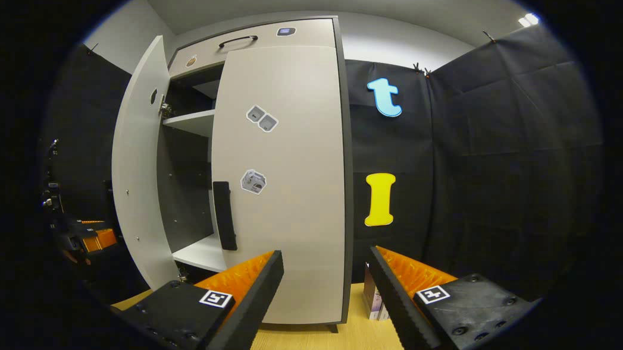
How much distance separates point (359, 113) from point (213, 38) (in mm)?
836

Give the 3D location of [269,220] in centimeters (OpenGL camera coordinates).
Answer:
(-8.2, -10.2, -35.6)

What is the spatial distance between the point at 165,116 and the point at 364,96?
0.97 meters

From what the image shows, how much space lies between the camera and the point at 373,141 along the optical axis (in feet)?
3.21

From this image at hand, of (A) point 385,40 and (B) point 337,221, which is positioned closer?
(B) point 337,221

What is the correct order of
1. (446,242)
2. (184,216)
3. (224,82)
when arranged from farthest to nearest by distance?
(446,242) → (184,216) → (224,82)

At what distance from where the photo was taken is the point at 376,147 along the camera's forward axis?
3.213ft

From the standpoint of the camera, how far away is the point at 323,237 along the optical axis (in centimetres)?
35.8

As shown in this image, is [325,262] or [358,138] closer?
[325,262]

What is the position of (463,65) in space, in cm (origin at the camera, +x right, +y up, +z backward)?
(84.5, 68.5, -62.4)

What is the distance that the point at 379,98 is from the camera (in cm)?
96.4

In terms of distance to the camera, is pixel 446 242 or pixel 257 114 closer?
pixel 257 114

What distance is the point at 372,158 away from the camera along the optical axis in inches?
38.70

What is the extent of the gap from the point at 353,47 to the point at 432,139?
909 mm

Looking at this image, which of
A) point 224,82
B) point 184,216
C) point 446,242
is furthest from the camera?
point 446,242

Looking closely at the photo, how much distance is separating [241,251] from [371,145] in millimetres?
861

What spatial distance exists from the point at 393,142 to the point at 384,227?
1.789ft

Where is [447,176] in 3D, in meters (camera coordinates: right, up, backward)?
(0.752, -0.022, -0.863)

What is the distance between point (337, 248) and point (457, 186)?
845mm

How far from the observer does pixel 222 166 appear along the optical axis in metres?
0.35

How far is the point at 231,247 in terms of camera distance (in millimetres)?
342

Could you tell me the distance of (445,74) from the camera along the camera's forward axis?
31.23 inches

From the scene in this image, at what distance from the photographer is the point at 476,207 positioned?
0.66m
